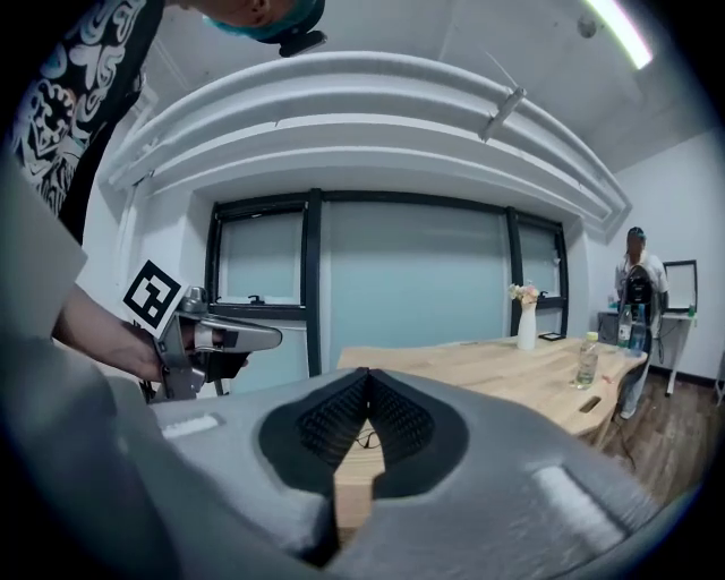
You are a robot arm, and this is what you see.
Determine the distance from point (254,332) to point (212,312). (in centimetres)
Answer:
147.9 cm
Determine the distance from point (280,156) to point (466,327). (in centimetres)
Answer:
187.8 cm
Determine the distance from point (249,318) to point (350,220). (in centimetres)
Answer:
108.4 cm
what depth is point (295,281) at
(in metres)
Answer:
1.234 m
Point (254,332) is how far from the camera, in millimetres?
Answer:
184 mm
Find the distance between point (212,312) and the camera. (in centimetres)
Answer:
112.7 cm
